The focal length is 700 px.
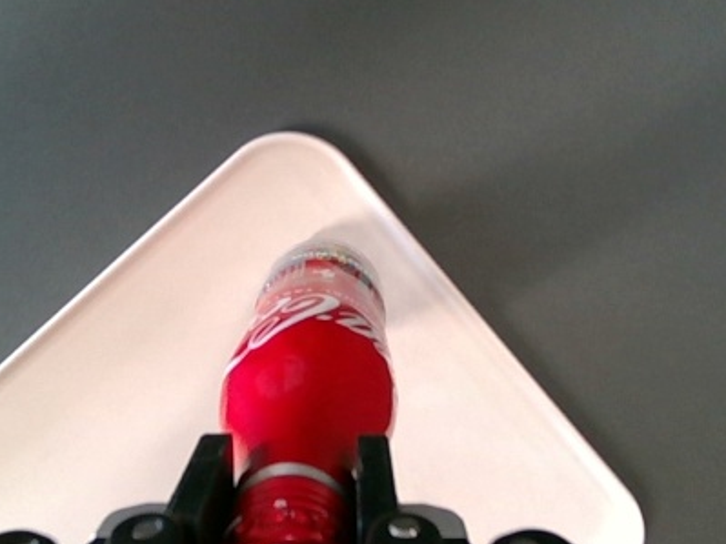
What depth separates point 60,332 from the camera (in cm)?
32.4

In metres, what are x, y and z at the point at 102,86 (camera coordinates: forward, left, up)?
(0.304, 0.117, 0.083)

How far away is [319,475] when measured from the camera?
0.451 feet

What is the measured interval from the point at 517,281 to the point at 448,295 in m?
0.032

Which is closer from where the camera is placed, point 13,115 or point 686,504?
point 13,115

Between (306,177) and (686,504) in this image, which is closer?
(306,177)

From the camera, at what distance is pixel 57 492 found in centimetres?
34.0

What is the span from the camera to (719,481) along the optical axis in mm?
334

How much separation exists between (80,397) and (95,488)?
0.047m

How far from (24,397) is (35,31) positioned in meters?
0.171

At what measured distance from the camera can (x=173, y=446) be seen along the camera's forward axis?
1.096 feet

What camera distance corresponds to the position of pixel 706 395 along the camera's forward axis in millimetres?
326

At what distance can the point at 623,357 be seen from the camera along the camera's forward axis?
0.323 metres

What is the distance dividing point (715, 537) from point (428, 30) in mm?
268

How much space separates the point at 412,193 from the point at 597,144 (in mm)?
82

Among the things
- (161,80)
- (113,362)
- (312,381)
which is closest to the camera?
(312,381)

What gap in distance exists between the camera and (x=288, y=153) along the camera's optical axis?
12.04 inches

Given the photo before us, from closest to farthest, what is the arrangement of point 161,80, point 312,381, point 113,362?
point 312,381 → point 161,80 → point 113,362

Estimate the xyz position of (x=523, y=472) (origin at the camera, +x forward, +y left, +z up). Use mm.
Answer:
(332, -73, -92)

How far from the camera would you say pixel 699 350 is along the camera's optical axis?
32.2 cm

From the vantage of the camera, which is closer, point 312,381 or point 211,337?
point 312,381

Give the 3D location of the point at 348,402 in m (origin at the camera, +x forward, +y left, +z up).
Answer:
(0.162, 0.004, -0.030)

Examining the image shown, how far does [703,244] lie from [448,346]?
120 mm
